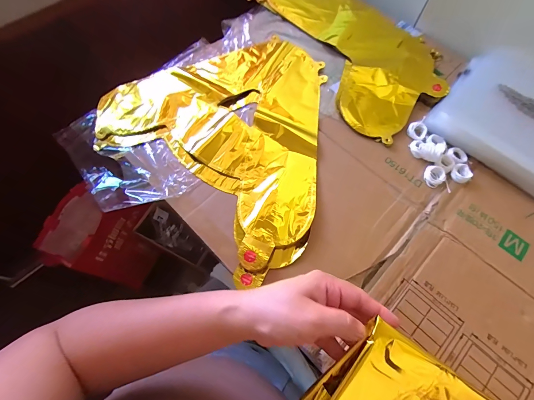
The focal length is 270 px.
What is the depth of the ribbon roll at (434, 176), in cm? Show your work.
Endpoints: (423, 177), (446, 177)
Actual size ≈ 3.5 cm
Size in the image = 446 - 423 = 23 px
Depth = focal length × actual size / size in the image = 270 × 3.5 / 23 = 41.1 cm
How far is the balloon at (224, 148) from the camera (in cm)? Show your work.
Endpoints: (250, 45), (250, 288)
Actual size ≈ 39.2 cm
Size in the image = 288 - 45 = 243 px
Depth = focal length × actual size / size in the image = 270 × 39.2 / 243 = 43.6 cm
